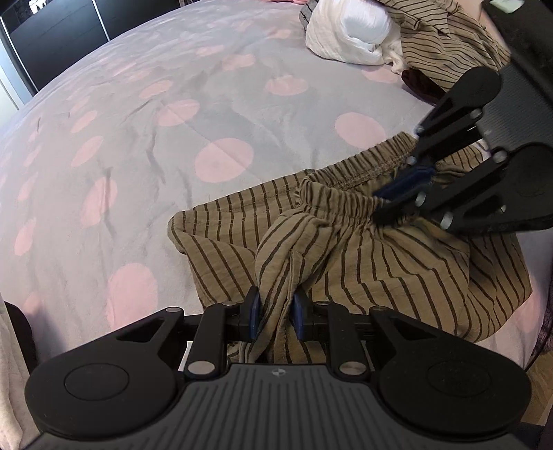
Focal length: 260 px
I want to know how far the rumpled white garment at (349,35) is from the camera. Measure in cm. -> 33.3 centimeters
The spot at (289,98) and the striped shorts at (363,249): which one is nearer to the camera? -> The striped shorts at (363,249)
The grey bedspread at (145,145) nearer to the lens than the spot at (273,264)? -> Nope
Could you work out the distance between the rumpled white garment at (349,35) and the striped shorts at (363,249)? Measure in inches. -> 15.1 inches
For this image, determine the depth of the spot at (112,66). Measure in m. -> 0.538 meters
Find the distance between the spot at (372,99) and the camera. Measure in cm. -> 32.5 centimeters
